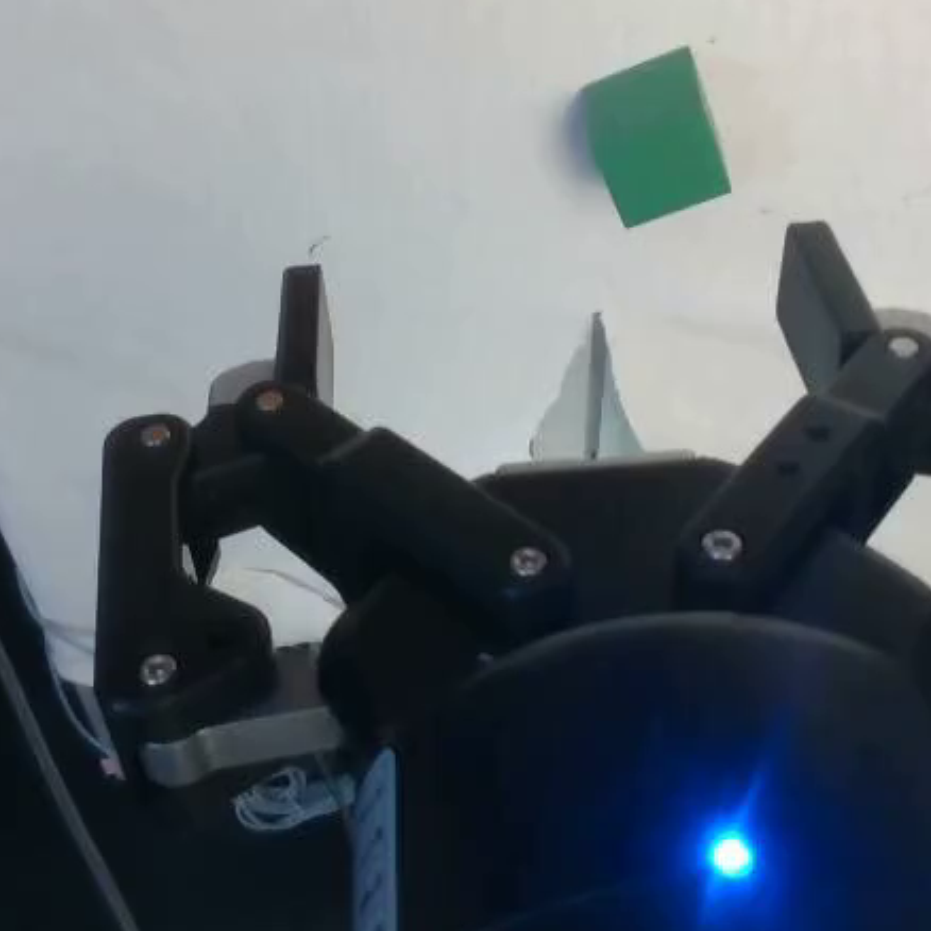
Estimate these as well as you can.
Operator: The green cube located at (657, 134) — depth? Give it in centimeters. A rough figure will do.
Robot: The depth is 56 cm.
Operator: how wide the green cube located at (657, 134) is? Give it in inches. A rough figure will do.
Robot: 2 in, roughly.
